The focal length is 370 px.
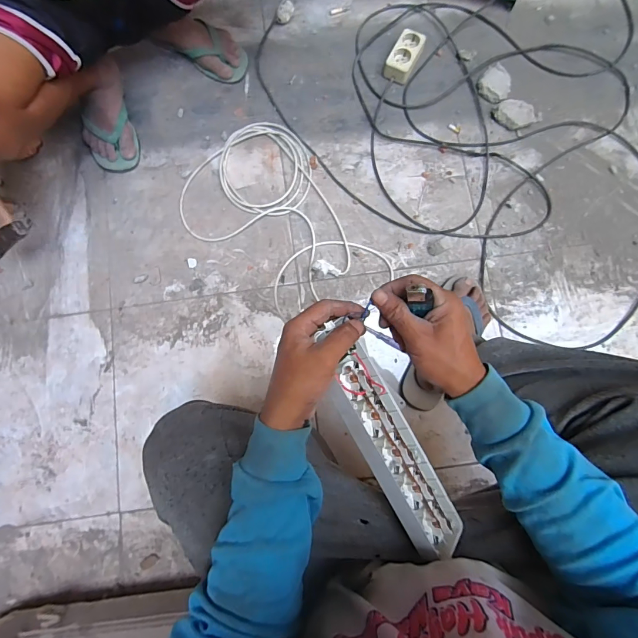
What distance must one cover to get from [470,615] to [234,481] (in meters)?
0.210

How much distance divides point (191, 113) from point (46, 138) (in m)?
0.336

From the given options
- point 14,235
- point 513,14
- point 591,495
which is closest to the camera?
point 591,495

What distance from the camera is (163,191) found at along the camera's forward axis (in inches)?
30.89

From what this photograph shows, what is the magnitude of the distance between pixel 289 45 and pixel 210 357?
74.7cm

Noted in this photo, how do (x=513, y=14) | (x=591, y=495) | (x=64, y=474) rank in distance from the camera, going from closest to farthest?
(x=591, y=495), (x=64, y=474), (x=513, y=14)

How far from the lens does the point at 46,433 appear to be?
736mm

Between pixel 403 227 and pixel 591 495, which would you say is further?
pixel 403 227

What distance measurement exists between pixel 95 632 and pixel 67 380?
1.403 ft

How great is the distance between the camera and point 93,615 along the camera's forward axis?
64.5 cm

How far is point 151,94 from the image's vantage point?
2.621 ft

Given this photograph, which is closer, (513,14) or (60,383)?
(60,383)

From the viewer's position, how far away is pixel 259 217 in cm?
77.3

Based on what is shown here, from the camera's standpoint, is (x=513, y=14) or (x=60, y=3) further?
(x=513, y=14)

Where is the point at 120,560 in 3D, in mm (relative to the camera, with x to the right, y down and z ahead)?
(-373, 449, 716)

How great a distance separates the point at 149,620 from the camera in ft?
2.113

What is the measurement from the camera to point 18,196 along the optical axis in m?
0.780

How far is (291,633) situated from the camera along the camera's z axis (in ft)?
1.178

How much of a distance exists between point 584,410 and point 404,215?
50.1 cm

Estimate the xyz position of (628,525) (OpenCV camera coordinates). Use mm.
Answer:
(251, 165, 317)

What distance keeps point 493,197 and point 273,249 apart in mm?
491

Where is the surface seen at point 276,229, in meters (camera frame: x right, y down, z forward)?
(-0.091, -0.197, 0.777)

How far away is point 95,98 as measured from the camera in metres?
0.736
